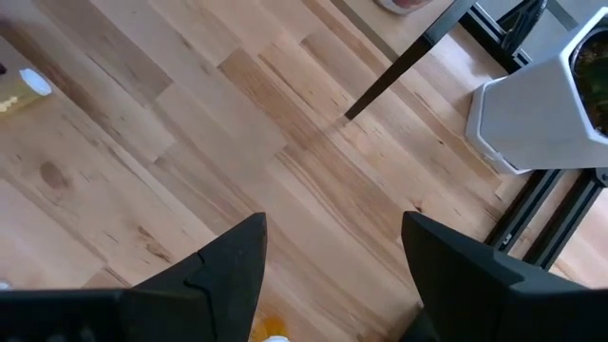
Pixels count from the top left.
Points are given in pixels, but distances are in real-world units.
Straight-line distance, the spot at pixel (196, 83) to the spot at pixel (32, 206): 7.9 in.
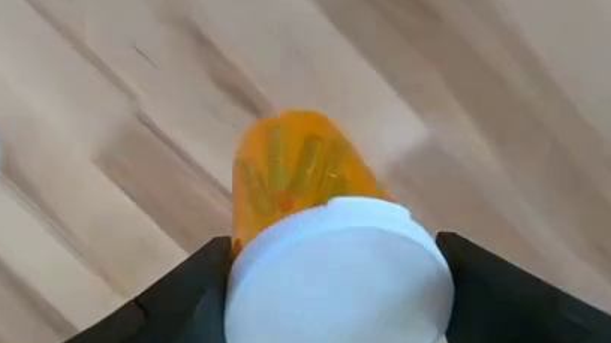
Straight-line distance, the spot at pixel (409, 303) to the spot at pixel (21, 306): 10.4 in.
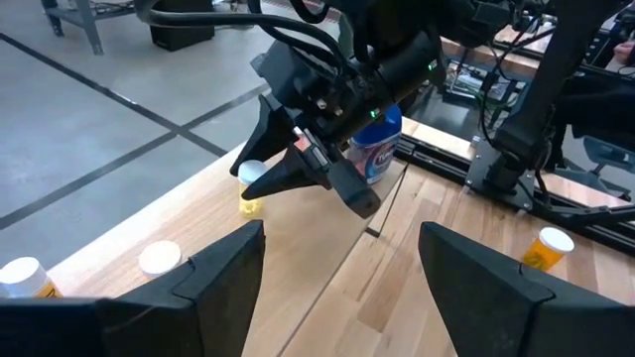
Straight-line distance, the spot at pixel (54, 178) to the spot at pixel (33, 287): 75.7 in.
